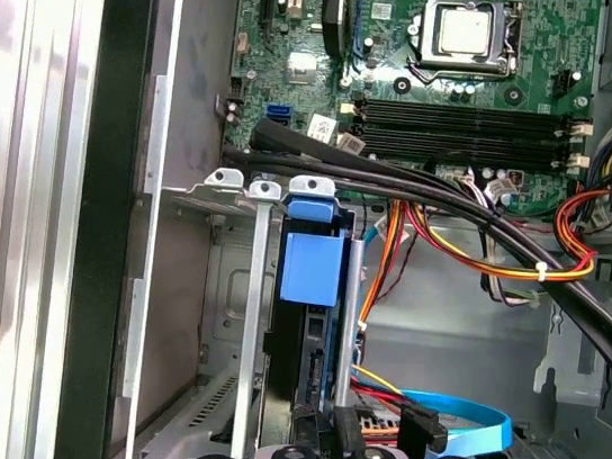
Comparing the point at [99, 307] and the point at [163, 306], the more distant object is the point at [163, 306].
In camera coordinates, the point at [609, 77] has a depth of 30.4 cm.
The distance between the lens and the point at [491, 54] is 30.7 cm.
From the lens, the point at [250, 149] is about 31.8 cm away.
The image puts the point at [569, 185] at a depth of 30.0 cm.
The point at [407, 344] lies at roughly 32.2 cm from the camera.
